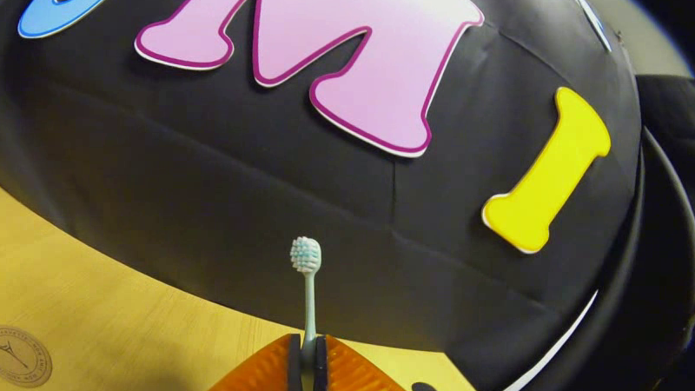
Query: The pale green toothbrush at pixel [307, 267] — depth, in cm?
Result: 14.8 cm
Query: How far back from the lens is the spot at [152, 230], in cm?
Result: 29.7 cm
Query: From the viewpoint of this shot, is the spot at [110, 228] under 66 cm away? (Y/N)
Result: Y
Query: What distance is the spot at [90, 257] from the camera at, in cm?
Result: 29.0 cm
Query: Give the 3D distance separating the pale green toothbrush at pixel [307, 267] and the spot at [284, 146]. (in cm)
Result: 18.0 cm
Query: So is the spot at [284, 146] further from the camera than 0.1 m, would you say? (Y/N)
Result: Y
